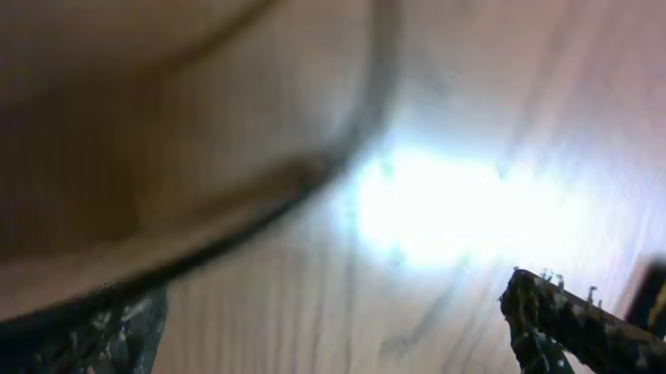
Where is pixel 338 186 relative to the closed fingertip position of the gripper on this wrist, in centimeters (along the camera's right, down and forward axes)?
(0.4, -3.4, 4.2)

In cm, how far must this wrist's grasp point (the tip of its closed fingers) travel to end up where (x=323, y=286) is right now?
5.4

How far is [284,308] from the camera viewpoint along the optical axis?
0.145 meters

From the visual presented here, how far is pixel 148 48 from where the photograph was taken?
0.104m

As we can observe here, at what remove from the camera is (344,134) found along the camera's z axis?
0.132 metres

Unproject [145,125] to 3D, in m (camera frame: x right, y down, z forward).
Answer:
(-0.060, -0.020, 0.109)

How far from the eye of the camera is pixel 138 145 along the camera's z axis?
110 millimetres

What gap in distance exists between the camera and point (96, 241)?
114 millimetres

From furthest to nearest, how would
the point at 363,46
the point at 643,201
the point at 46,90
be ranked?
the point at 643,201 > the point at 363,46 > the point at 46,90

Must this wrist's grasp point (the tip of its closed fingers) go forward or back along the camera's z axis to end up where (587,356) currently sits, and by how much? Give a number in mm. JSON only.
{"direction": "back", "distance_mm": 28}

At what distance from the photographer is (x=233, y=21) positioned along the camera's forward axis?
109mm

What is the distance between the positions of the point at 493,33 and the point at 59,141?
166mm

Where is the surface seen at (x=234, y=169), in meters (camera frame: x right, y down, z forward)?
(-0.035, -0.006, 0.122)

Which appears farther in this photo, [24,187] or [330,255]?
[330,255]

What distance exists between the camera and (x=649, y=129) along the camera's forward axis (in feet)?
0.630

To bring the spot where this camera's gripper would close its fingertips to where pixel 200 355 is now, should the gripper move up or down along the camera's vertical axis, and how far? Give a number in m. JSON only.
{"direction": "down", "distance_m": 0.035}

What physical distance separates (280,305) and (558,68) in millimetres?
169

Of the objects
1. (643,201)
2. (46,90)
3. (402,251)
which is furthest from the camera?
(643,201)

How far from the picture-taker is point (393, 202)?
0.483 ft

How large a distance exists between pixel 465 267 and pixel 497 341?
2.54 inches

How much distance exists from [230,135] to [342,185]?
0.048 meters

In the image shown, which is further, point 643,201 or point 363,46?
point 643,201

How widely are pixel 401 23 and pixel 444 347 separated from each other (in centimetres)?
16.6

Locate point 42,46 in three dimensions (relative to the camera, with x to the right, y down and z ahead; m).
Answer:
(-0.082, -0.040, 0.096)

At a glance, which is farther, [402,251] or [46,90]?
[402,251]

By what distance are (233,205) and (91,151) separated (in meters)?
0.048

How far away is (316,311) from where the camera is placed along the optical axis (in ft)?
0.495
